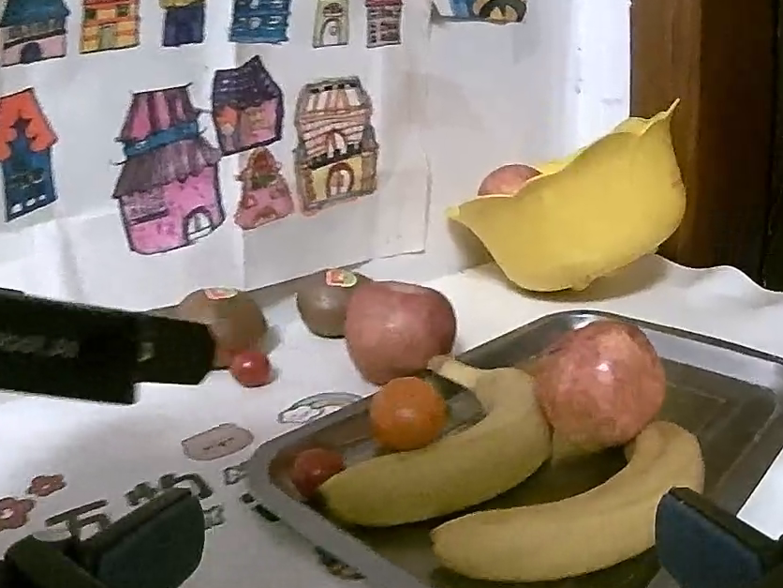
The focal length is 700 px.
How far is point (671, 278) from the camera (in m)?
0.624
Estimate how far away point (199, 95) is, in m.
0.446
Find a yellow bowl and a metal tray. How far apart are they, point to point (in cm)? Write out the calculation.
Yellow bowl: at (596, 210), depth: about 49.8 cm
Metal tray: at (741, 400), depth: about 39.7 cm
Offset in the image plane: about 14.7 cm
Depth offset = 49.8 - 39.7 = 10.1 cm
Total distance = sqrt(offset in the image plane^2 + depth offset^2) = sqrt(14.7^2 + 10.1^2) = 17.8 cm
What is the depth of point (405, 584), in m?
0.250
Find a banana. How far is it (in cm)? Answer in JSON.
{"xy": [574, 536], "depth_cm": 25.5}
